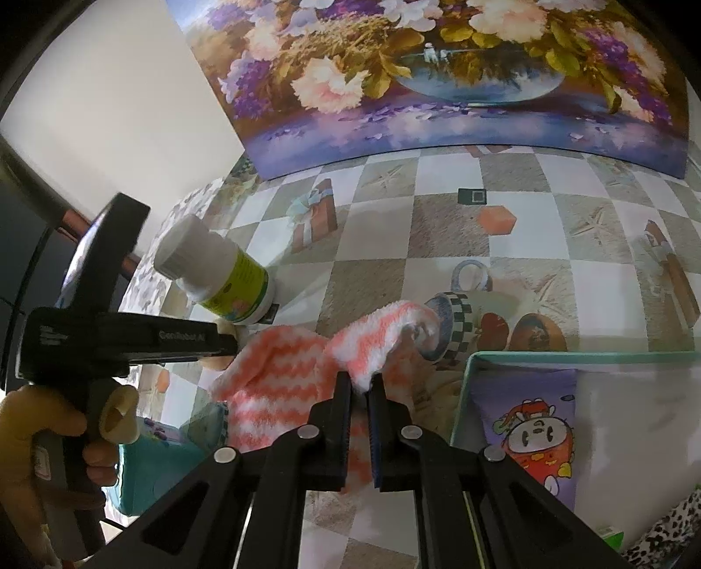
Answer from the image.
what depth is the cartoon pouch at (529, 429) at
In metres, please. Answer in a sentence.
In camera coordinates, the cartoon pouch at (529, 429) has a depth of 0.099 m.
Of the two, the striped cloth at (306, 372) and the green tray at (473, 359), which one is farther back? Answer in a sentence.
Looking at the striped cloth at (306, 372) and the green tray at (473, 359), the one further back is the striped cloth.
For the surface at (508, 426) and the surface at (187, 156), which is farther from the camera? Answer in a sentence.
Of the surface at (508, 426) and the surface at (187, 156), the one farther from the camera is the surface at (187, 156).
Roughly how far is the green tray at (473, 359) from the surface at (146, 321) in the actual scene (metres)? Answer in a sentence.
The actual distance between the green tray at (473, 359) and the surface at (146, 321) is close to 0.162 m.
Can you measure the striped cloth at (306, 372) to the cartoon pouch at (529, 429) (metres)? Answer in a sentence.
The distance from the striped cloth at (306, 372) to the cartoon pouch at (529, 429) is 0.131 m.
